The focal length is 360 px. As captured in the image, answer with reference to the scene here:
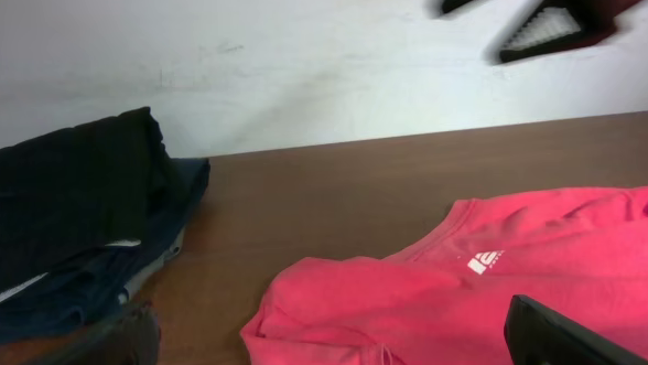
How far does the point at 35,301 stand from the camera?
30.5 cm

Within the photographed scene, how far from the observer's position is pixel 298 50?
55.1 centimetres

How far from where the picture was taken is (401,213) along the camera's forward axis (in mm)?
433

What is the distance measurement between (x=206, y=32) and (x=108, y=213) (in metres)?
0.310

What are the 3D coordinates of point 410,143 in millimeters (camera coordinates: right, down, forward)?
(148, -66, 611)

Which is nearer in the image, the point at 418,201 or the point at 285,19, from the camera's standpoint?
the point at 418,201

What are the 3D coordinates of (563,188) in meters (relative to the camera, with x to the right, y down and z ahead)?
(0.318, 0.007, 0.461)

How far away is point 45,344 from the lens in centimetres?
29.7

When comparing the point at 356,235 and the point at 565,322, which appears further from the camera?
the point at 356,235

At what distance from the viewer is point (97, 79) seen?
0.536m

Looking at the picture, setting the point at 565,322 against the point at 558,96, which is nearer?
the point at 565,322

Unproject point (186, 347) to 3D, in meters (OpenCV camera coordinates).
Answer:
(-0.110, 0.132, 0.286)

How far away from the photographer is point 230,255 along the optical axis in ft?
1.262

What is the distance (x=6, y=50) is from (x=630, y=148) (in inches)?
36.74

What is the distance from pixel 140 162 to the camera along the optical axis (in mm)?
402

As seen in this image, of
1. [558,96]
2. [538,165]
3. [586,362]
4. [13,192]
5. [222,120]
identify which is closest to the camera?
[586,362]

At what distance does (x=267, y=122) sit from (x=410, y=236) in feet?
1.054

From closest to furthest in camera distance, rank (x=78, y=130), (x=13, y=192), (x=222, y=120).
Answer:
(x=13, y=192), (x=78, y=130), (x=222, y=120)

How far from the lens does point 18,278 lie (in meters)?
0.302

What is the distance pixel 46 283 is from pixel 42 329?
0.036 metres

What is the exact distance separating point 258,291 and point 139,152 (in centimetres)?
21.7

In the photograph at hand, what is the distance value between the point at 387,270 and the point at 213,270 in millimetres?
175

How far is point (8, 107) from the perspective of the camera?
0.540 metres
